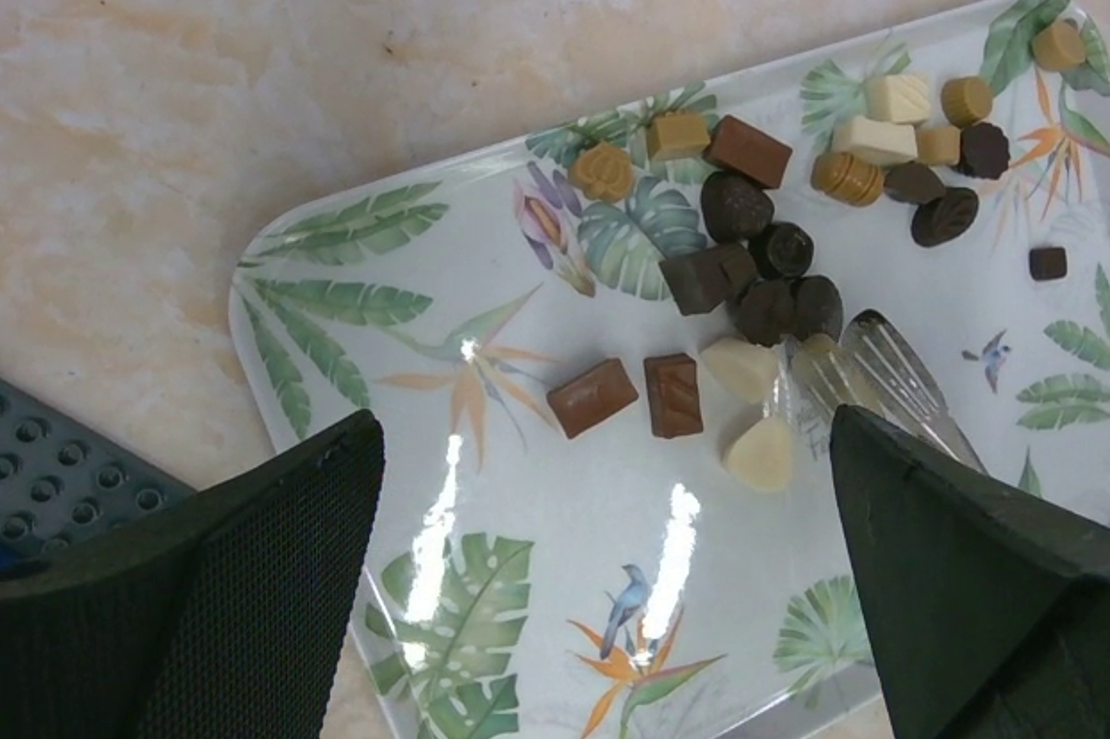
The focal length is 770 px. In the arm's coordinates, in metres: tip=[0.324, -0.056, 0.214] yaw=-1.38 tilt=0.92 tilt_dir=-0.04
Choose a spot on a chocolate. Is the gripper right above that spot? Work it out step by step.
Chocolate: pixel (596, 393)
Going straight down, the gripper lands at: (480, 378)
Gap right in the image ~ 0.047 m
Gap up in the image ~ -0.006 m
Image right, in the arm's axes = (cos(yaw), sin(yaw)) = (cos(-1.38), sin(-1.38)) = (0.190, -0.982)
Image up, in the arm's axes = (-sin(yaw), cos(yaw)) = (0.982, 0.190)
Move = gap right * image right + gap up * image up = 0.047 * (0.190, -0.982) + (-0.006) * (0.982, 0.190) = (0.003, -0.047) m
New position = tip + move = (0.324, -0.056) + (0.003, -0.047) = (0.327, -0.103) m
Length of the move = sqrt(0.003**2 + (-0.047)**2) = 0.047 m
Lined up (within 0.02 m)? 0.047 >= 0.02, so no
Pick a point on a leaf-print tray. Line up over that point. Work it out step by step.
Leaf-print tray: pixel (607, 607)
Going straight down, the gripper lands at: (480, 378)
Gap right in the image ~ 0.059 m
Gap up in the image ~ -0.105 m
Image right, in the arm's axes = (cos(yaw), sin(yaw)) = (cos(-1.38), sin(-1.38)) = (0.190, -0.982)
Image up, in the arm's axes = (-sin(yaw), cos(yaw)) = (0.982, 0.190)
Move = gap right * image right + gap up * image up = 0.059 * (0.190, -0.982) + (-0.105) * (0.982, 0.190) = (-0.092, -0.078) m
New position = tip + move = (0.324, -0.056) + (-0.092, -0.078) = (0.232, -0.134) m
Length of the move = sqrt((-0.092)**2 + (-0.078)**2) = 0.121 m
Lined up before moving (within 0.02 m)? 0.121 >= 0.02, so no
